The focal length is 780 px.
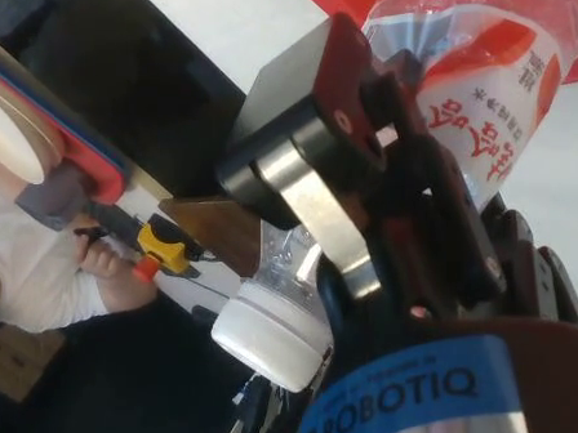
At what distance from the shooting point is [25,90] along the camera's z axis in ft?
3.727

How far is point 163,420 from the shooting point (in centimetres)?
290.6

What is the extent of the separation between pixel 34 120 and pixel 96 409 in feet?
7.149

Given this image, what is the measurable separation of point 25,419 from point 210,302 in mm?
1942

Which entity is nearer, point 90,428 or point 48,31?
point 48,31

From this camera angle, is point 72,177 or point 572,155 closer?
point 572,155

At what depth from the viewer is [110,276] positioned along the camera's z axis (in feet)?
5.711

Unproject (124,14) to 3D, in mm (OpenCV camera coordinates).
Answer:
(-347, -427, 1684)

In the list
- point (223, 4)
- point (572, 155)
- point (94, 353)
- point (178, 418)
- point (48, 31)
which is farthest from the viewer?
point (94, 353)

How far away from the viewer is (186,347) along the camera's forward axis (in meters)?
2.932

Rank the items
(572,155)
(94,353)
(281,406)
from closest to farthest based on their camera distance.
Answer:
(572,155)
(281,406)
(94,353)

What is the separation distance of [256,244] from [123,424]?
214.6 cm

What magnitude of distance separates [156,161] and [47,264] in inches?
27.47

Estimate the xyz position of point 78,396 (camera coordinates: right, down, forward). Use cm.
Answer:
(-83.7, 71.7, 318.9)

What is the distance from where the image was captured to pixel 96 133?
1.185m

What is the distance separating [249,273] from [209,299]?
484 millimetres

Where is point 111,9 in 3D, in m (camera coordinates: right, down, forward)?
(-0.370, -0.434, 1.670)

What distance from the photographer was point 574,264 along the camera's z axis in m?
0.562

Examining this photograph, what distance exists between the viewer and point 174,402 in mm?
2895

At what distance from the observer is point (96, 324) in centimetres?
327.4

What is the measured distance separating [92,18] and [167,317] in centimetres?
159.5

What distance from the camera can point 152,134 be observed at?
1.712m

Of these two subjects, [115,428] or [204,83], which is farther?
[115,428]
